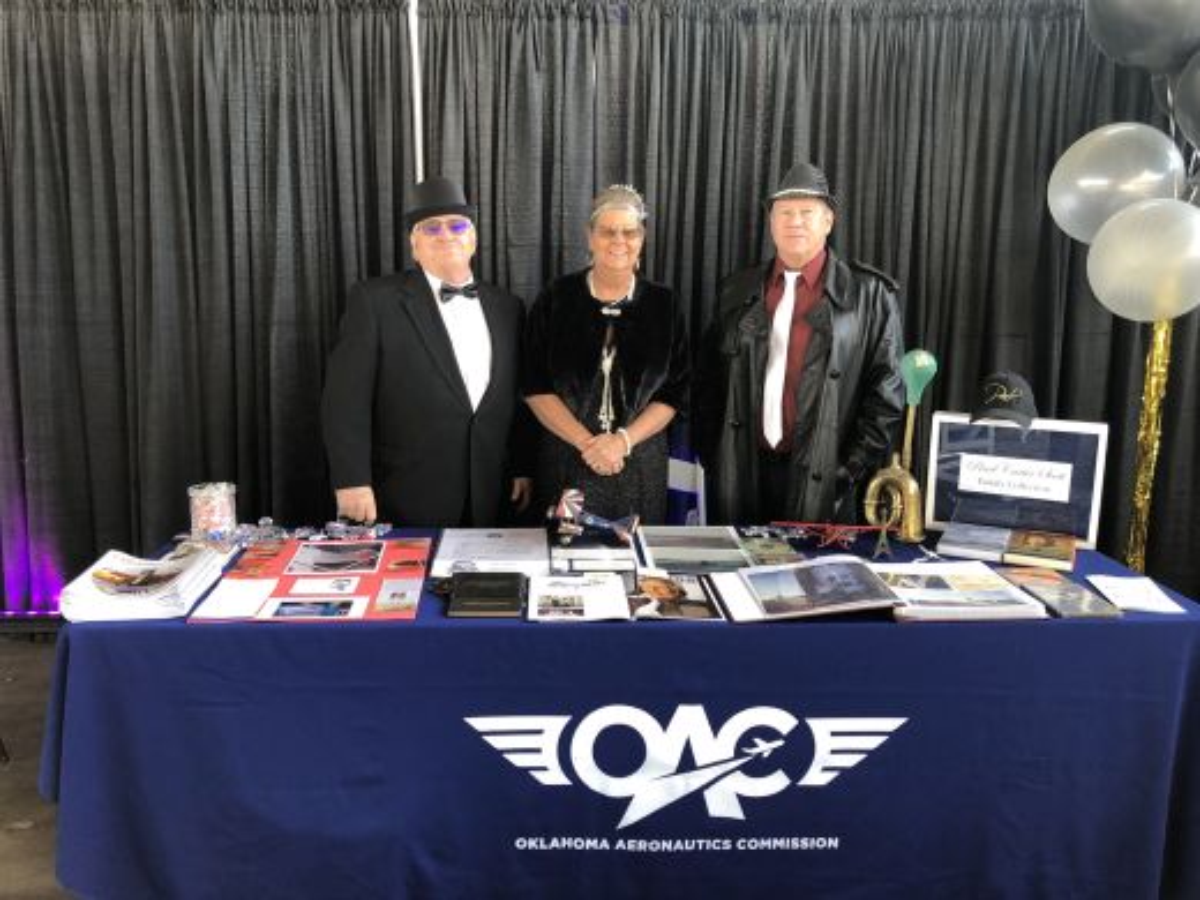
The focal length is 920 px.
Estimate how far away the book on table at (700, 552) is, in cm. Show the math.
Endpoints: (634, 549), (746, 550)
True span ~ 24.6 cm
Span in pixels = sqrt((746 - 634)**2 + (550 - 549)**2) = 112 px
Depth = focal length * true span / span in pixels = 920 * 24.6 / 112 = 202.1 cm
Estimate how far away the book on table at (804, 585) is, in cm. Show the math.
Endpoints: (717, 598), (885, 581)
True span ~ 31.7 cm
Span in pixels = sqrt((885 - 717)**2 + (598 - 581)**2) = 169 px
Depth = focal length * true span / span in pixels = 920 * 31.7 / 169 = 172.6 cm
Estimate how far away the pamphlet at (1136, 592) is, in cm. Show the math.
Endpoints: (1085, 577), (1184, 613)
True span ~ 20.2 cm
Span in pixels = sqrt((1184 - 1085)**2 + (613 - 577)**2) = 105 px
Depth = focal length * true span / span in pixels = 920 * 20.2 / 105 = 177.0 cm
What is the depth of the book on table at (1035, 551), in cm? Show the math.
Endpoints: (1007, 546), (1076, 555)
True span ~ 14.5 cm
Span in pixels = sqrt((1076 - 1007)**2 + (555 - 546)**2) = 70 px
Depth = focal length * true span / span in pixels = 920 * 14.5 / 70 = 190.6 cm
